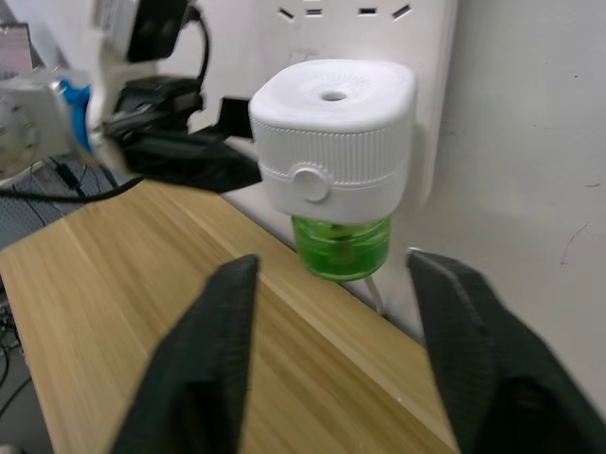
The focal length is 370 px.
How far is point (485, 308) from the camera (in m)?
0.069
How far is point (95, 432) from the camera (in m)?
0.312
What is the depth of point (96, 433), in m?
0.312
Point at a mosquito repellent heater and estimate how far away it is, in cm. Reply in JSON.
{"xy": [333, 120], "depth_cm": 11.3}
